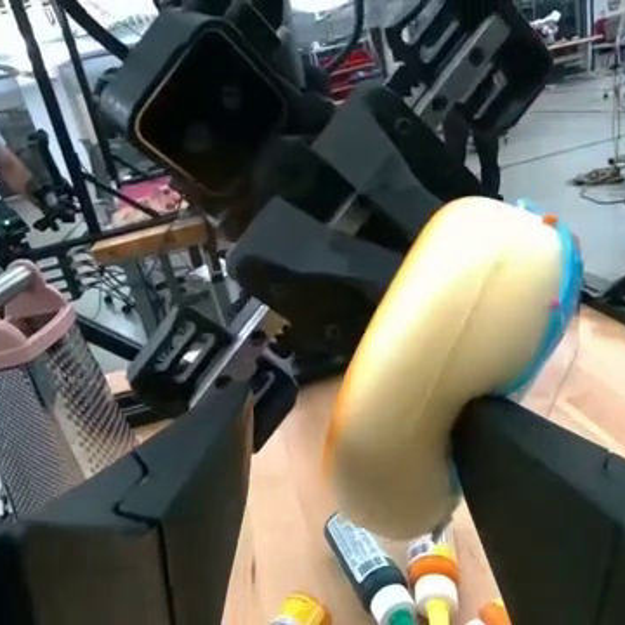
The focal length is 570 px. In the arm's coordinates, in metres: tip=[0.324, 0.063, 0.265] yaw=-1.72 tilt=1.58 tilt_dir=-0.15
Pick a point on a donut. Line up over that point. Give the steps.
Donut: pixel (450, 355)
Going straight down, the gripper lands at: (361, 404)
Error right in the picture ≈ 0.017 m
Error up in the picture ≈ -0.008 m, after correcting for the viewing angle (in raw pixels, the point is above the landing spot)
Picture right, in the arm's axes = (cos(yaw), sin(yaw)) = (cos(-1.72), sin(-1.72)) = (-0.149, -0.989)
Picture up, in the arm's axes = (-sin(yaw), cos(yaw)) = (0.989, -0.149)
Move = error right * picture right + error up * picture up = 0.017 * (-0.149, -0.989) + (-0.008) * (0.989, -0.149) = (-0.010, -0.016) m
Target = tip + move = (0.324, 0.063) + (-0.010, -0.016) = (0.314, 0.047) m
Length of the move = sqrt((-0.010)^2 + (-0.016)^2) = 0.019 m
Lined up before moving (within 0.02 m)? 0.019 < 0.02, so yes
